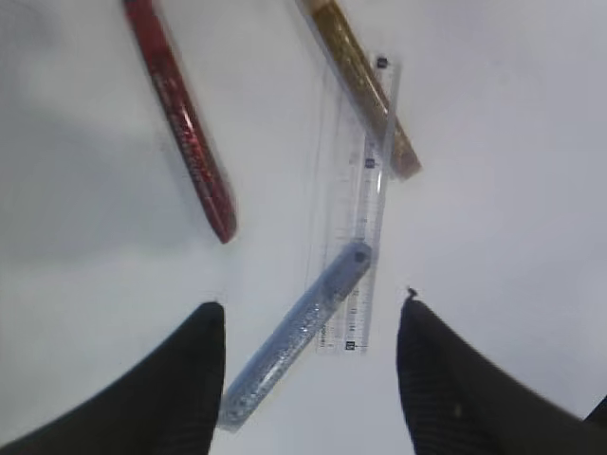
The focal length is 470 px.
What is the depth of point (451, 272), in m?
0.269
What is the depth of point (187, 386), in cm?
8.7
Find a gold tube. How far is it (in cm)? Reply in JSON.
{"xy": [365, 80], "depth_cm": 23.5}
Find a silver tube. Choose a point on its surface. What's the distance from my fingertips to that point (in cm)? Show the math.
Where the fingertips would meet: at (312, 334), depth: about 12.0 cm
Silver tube: at (295, 336), depth: about 25.8 cm
Ahead = object depth - fingertip depth = 25.8 - 12.0 = 13.8 cm
Right of the fingertips: about -0.7 cm
Down from the fingertips: about 3.7 cm
Total distance = sqrt(ahead^2 + right^2 + down^2) = sqrt(13.8^2 + (-0.7)^2 + 3.7^2) = 14.3 cm
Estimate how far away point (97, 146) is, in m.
0.240
